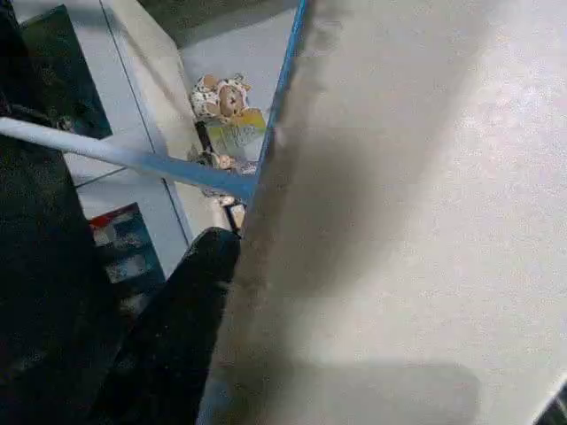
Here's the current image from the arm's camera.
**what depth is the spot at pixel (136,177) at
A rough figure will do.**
23 in.

